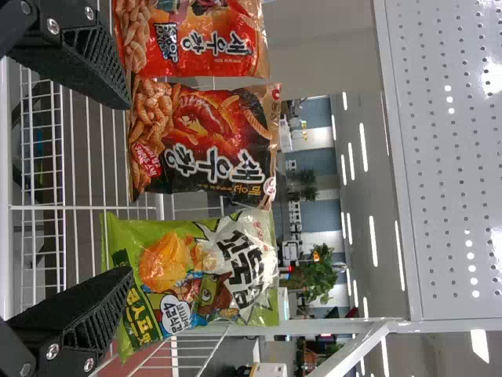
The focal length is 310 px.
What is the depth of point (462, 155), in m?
0.405
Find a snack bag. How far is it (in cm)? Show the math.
Position in the image: (209, 140)
Edges: (129, 137), (277, 146)
Size in the image = √((277 - 129)² + (146 - 137)²) = 148 px
Real size ≈ 19.1 cm
Distance from the camera = focal length × real size / size in the image = 310 × 19.1 / 148 = 40.0 cm
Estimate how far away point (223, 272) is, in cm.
38.2
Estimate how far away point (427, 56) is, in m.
0.421
